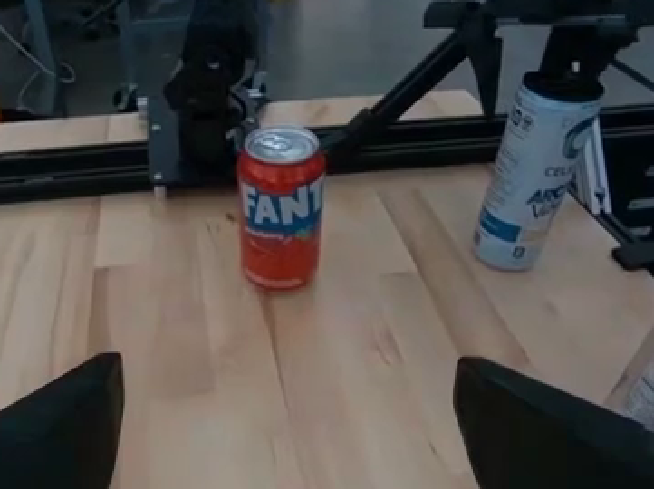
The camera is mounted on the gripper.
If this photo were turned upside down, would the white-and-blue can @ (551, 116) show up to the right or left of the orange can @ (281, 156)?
left

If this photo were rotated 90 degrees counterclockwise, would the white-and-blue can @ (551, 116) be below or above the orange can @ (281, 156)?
above

